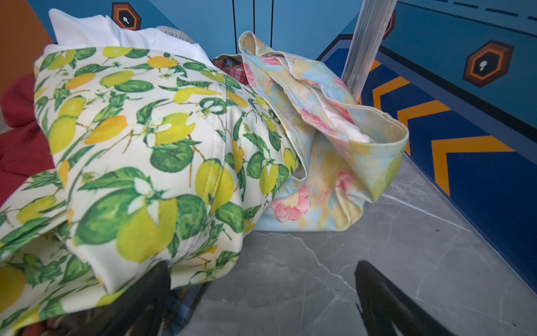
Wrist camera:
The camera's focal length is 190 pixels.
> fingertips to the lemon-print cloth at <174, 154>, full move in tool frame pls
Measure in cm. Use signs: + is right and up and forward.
-4.3, +4.8, +2.6
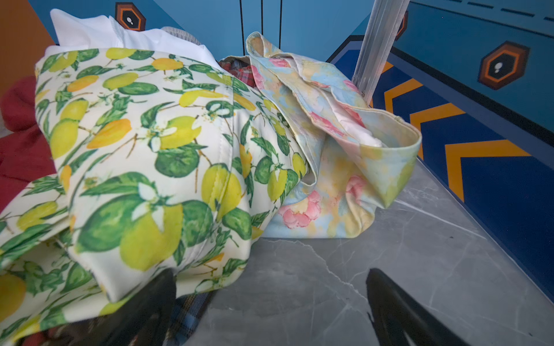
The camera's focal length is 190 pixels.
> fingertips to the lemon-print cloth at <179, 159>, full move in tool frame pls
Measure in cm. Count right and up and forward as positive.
-4.3, +4.8, +2.6
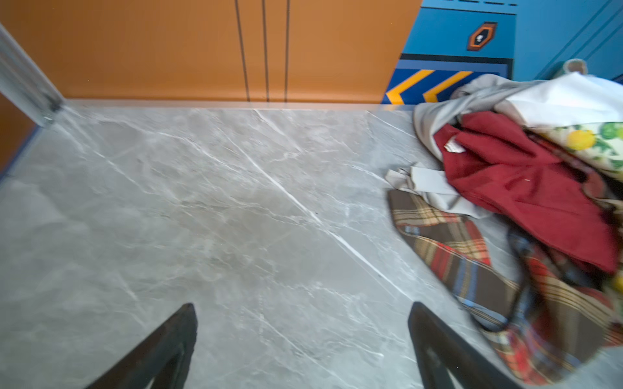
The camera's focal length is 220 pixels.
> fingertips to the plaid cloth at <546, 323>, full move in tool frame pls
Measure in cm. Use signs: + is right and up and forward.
+27.1, -14.4, +9.0
